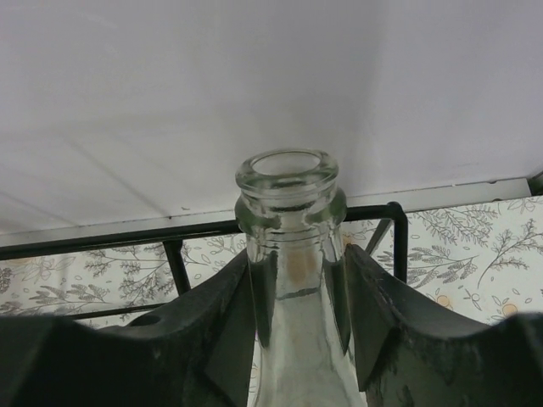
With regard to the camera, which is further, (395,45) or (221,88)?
(221,88)

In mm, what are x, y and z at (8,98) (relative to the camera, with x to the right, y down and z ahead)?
(-127, -51, 189)

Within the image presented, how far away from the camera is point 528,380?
2.9cm

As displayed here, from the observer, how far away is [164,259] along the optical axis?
0.350 metres

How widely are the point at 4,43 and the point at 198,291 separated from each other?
137 millimetres

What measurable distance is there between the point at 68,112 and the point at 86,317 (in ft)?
0.685

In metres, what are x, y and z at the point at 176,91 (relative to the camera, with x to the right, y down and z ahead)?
(-0.048, -0.057, 0.193)

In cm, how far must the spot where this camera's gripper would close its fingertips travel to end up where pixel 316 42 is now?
9.4

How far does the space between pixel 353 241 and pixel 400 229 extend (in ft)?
0.667

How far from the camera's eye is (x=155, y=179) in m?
0.289

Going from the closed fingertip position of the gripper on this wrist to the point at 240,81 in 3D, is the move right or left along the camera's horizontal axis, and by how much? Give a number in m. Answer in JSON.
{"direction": "left", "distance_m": 0.028}

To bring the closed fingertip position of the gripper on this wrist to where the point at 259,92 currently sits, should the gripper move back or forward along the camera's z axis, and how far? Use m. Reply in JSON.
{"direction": "forward", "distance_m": 0.049}

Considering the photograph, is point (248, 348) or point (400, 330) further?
point (248, 348)

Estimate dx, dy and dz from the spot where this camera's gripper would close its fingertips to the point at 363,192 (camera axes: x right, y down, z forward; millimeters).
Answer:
(74, -31, 193)

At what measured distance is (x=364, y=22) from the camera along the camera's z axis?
0.505ft

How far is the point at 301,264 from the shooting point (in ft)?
0.374

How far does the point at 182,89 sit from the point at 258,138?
66mm

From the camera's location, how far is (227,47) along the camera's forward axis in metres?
0.165

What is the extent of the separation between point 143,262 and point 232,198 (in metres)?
0.103

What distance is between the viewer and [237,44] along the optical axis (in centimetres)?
16.3

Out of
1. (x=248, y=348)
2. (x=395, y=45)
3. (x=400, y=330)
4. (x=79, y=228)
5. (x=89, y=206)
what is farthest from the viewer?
(x=79, y=228)

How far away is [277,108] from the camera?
21.1 centimetres

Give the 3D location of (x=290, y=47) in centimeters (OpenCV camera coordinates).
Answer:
(0.9, -7.1, 16.6)

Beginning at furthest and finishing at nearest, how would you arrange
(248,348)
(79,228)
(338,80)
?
1. (79,228)
2. (338,80)
3. (248,348)

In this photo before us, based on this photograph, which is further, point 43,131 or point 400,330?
point 43,131

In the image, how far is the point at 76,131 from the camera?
221 millimetres

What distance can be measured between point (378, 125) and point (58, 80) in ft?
0.585
